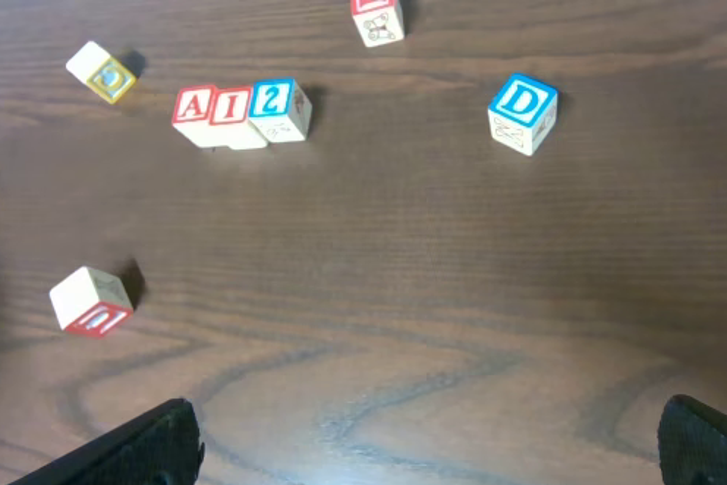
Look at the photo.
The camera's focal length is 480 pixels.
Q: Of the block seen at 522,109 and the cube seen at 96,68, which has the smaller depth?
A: The block
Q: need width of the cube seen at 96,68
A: Approx. 2.8 centimeters
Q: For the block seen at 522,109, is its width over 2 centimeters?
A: Yes
